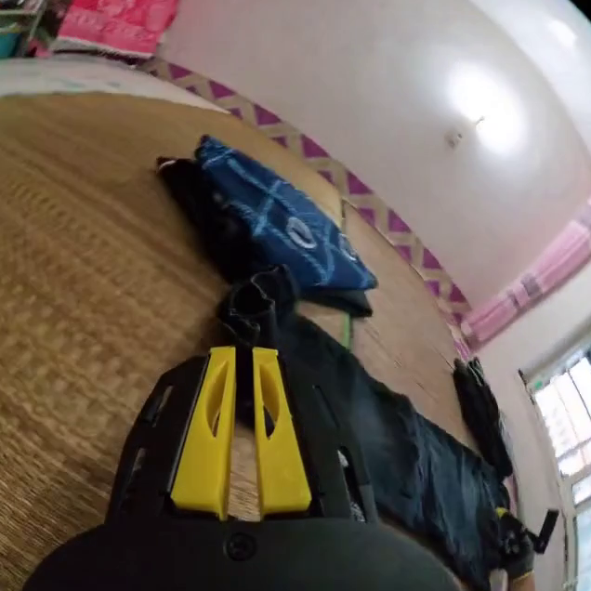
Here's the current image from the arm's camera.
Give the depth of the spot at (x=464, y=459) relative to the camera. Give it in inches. Close to 21.2 in.
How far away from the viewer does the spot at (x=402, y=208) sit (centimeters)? Roughly 199.3 cm.
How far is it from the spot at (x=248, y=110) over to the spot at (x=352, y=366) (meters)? Approximately 2.071 m.
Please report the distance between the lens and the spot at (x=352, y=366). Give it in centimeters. I'd say 37.8 cm.
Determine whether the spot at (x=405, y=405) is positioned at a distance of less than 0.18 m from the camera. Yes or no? no
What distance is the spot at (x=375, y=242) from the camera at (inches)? The spot at (x=375, y=242) sits about 58.9 in away.
